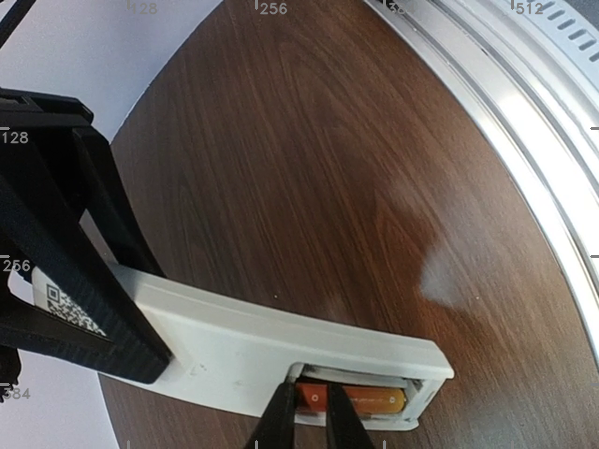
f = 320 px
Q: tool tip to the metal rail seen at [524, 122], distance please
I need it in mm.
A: approx. 197 mm
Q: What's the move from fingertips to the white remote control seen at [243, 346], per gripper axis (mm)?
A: 19 mm left, 23 mm up, 0 mm forward
